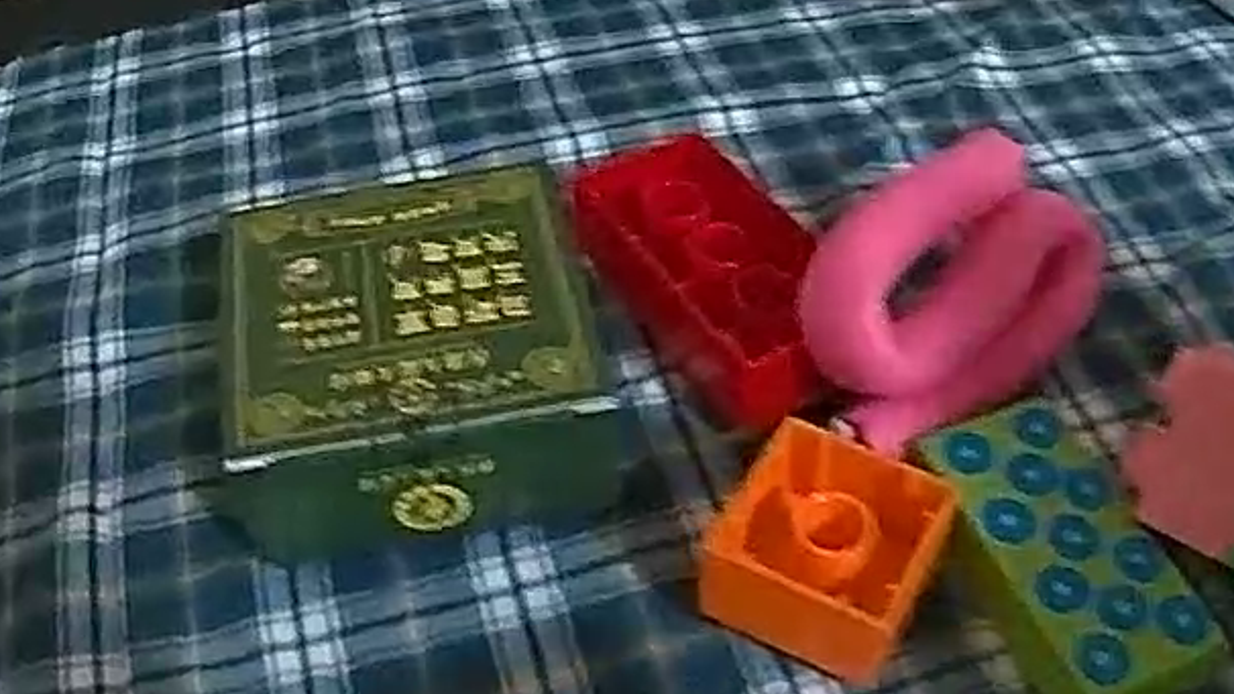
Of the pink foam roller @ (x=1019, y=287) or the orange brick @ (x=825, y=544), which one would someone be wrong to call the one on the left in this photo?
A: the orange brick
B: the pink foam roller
B
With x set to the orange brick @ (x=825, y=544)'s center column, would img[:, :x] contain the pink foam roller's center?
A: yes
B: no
B
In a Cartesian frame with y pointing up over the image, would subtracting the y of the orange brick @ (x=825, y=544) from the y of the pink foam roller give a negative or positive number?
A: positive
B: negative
A
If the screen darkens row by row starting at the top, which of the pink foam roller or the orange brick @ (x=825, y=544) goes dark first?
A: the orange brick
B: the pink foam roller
B
